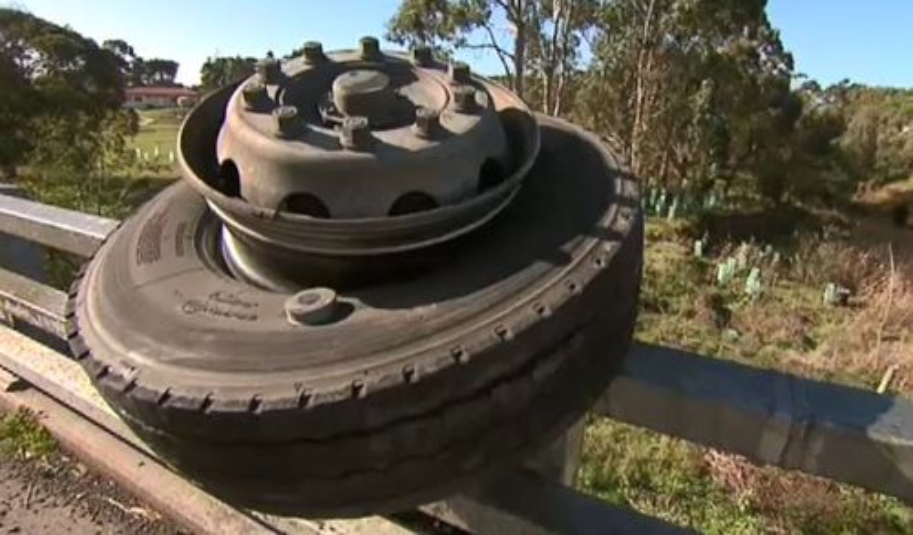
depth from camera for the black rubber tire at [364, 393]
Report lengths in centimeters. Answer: Roughly 197.2 cm from the viewpoint.
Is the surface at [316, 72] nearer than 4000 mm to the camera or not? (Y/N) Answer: Y
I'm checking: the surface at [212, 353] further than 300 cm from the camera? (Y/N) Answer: N
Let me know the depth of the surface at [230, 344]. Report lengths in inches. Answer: It's 79.0 in away.
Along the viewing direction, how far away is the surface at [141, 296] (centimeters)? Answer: I'd say 205.2 cm.
